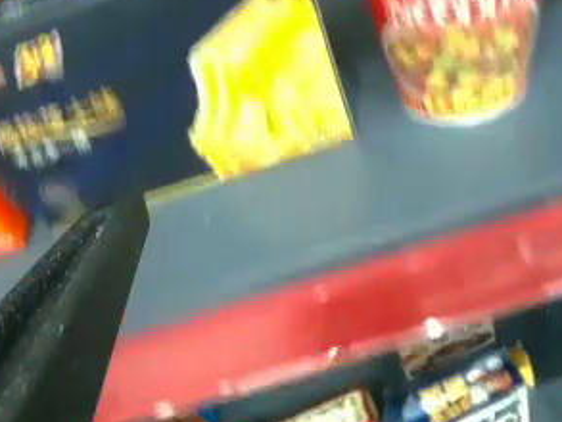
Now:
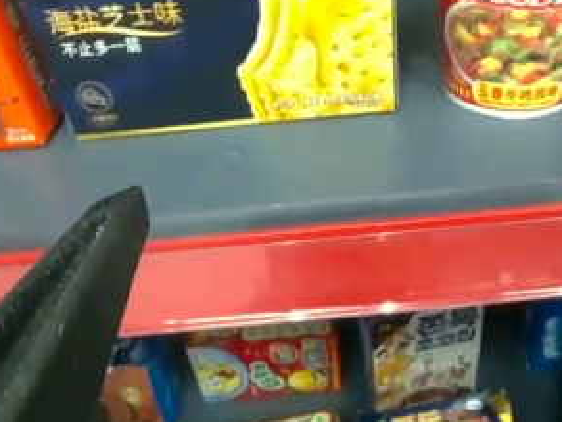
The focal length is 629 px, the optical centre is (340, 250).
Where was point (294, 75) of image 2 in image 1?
[246, 129]
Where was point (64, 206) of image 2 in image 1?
hidden
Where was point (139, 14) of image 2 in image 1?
[76, 107]
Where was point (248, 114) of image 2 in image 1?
[210, 174]
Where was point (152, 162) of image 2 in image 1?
hidden
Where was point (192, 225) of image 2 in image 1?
[183, 307]
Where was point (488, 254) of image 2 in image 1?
[470, 274]
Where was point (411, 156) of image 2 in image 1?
[378, 187]
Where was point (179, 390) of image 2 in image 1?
hidden
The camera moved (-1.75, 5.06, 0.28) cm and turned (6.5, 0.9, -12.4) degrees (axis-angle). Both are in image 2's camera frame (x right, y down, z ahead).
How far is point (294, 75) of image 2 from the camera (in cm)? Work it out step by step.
Same point in image 1: (246, 129)
Lens distortion: small
Without the rotation = (246, 129) rotated by (-6.5, -0.9, 12.4) degrees = (258, 183)
Parallax in y = 183 − 75 = 108 px
Pixels from centre = 183 − 250 = -67 px
Depth = (focal length × move down − pixels from centre × move ahead) / parallax = (629 × 5.06 − (-67) × 0.28) / 108 = (3182.74 − (-18.76)) / 108 = 3201.5 / 108 = 29.6 cm
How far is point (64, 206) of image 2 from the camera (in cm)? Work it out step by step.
Same point in image 1: hidden, so can't triangulate
Estimated depth ≈ 28.0 cm
